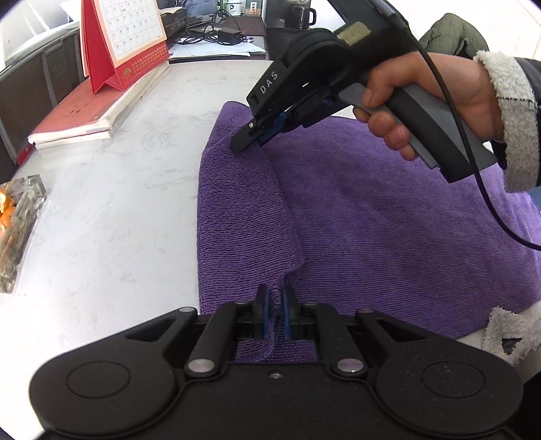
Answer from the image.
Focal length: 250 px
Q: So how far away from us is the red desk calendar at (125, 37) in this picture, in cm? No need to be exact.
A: 26cm.
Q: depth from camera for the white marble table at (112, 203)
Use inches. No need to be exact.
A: 8in.
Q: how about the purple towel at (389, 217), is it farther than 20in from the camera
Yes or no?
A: No.
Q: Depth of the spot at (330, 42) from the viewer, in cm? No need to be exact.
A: 12cm.
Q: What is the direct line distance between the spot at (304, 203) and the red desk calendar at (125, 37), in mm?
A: 393mm.
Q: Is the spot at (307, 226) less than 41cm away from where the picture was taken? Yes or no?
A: Yes.
